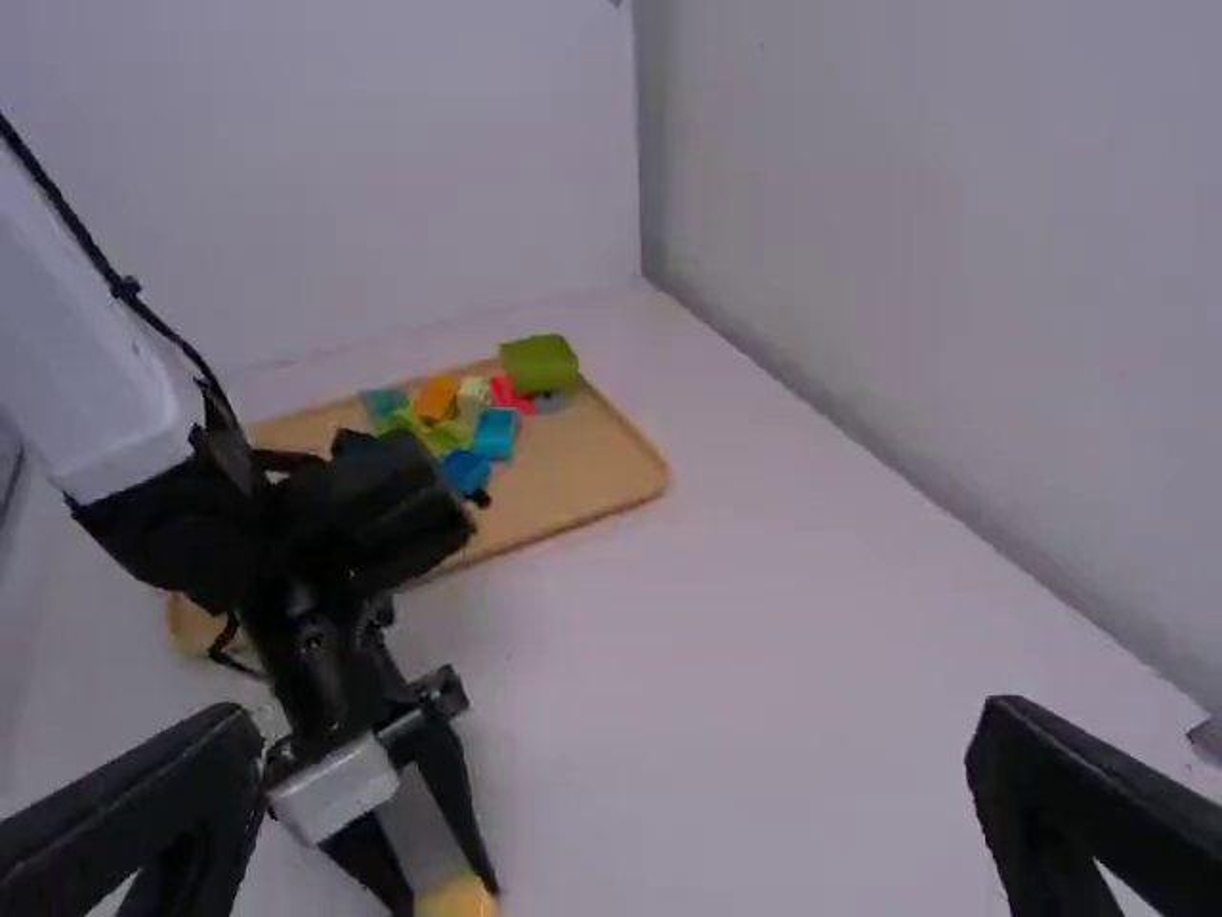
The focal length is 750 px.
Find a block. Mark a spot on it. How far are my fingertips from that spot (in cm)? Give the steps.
Where the fingertips would meet: at (618, 742), depth ≈ 9.5 cm
Block: at (541, 363), depth ≈ 69.4 cm
Ahead = object depth - fingertip depth = 69.4 - 9.5 = 59.9 cm
Right of the fingertips ≈ -6.7 cm
Down from the fingertips ≈ -13.0 cm
Total distance = √(ahead² + right² + down²) = √(59.9² + (-6.7)² + (-13.0)²) = 61.7 cm
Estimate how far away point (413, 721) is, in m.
0.334
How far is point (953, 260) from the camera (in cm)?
53.2
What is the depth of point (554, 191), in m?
0.842
